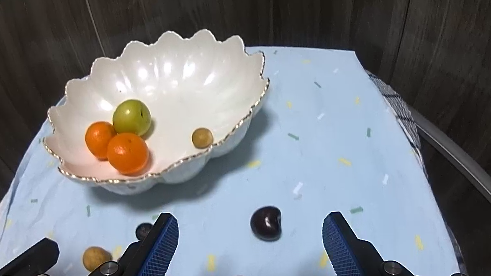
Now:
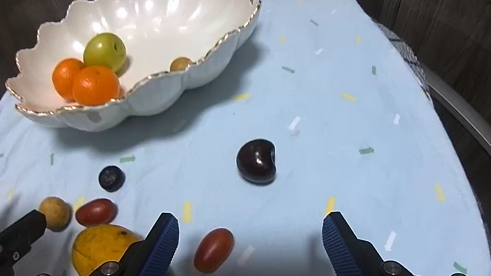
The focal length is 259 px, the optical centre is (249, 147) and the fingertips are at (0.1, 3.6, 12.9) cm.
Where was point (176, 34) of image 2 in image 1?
[193, 98]
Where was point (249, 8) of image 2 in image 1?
[259, 81]
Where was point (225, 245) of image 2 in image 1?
out of view
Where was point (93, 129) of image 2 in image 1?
[128, 193]
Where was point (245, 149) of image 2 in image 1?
[257, 214]
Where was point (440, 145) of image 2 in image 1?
[423, 201]
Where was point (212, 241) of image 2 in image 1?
out of view
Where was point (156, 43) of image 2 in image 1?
[175, 106]
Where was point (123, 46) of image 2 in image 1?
[148, 111]
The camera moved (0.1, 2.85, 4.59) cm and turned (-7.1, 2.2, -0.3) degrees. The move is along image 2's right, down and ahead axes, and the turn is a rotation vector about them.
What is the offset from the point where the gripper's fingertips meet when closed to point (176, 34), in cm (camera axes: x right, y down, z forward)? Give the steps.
Match in image 1: (193, 98)
Lens distortion: too large to triangulate
Estimated depth: about 29.2 cm
Right of the camera: about -9.2 cm
Down from the camera: about -14.1 cm
Offset = (right, down, depth) - fingertips = (-9.2, -14.1, 29.2) - (0.1, 3.6, 12.9) = (-9.3, -17.7, 16.3) cm
Between the fingers? no
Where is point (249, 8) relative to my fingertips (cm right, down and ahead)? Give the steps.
Match in image 1: (259, 81)
Lens distortion: too large to triangulate
Estimated depth: about 22.5 cm
Right of the camera: about -0.1 cm
Down from the camera: about -13.6 cm
Offset = (right, down, depth) - fingertips = (-0.1, -13.6, 22.5) - (0.1, 3.6, 12.9) = (-0.2, -17.2, 9.6) cm
Between the fingers? no
